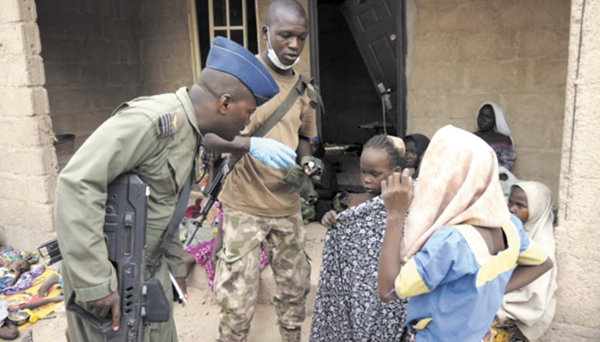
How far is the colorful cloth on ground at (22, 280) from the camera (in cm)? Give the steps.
Edge pixels: (0, 284), (45, 269)
Real span ≈ 42.6 cm
Span in pixels = √((45 - 0)² + (284 - 269)²) = 47 px
Focal length ≈ 470 px
Distance = focal length · real span / span in pixels = 470 · 42.6 / 47 = 426.0 cm
